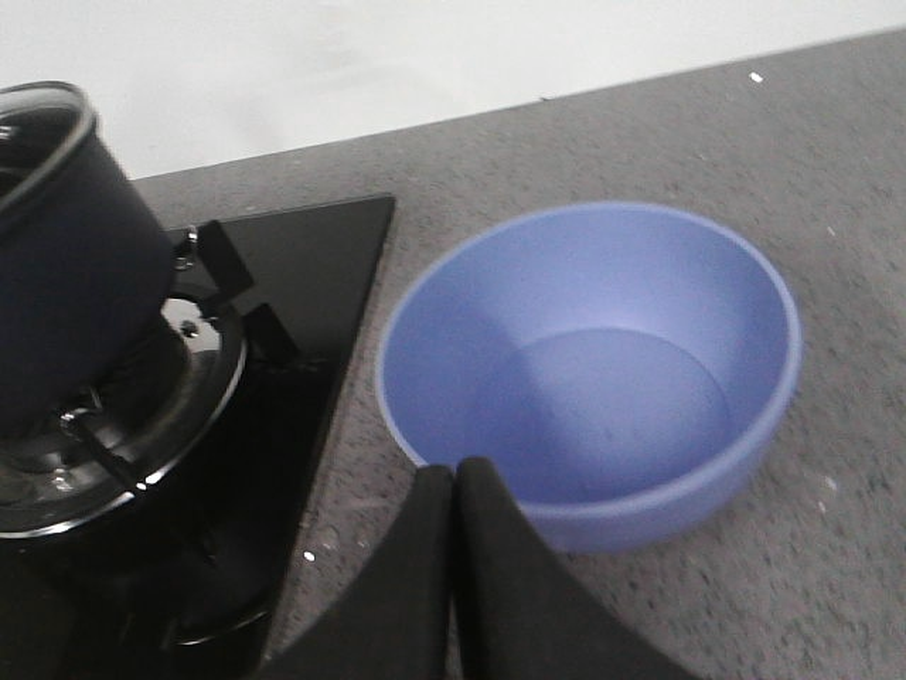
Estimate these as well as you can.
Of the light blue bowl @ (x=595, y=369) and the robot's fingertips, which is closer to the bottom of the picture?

The robot's fingertips.

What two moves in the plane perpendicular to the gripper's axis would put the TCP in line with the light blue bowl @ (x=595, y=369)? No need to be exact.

6 cm right, then 6 cm down.

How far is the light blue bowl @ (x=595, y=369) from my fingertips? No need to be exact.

21 cm.

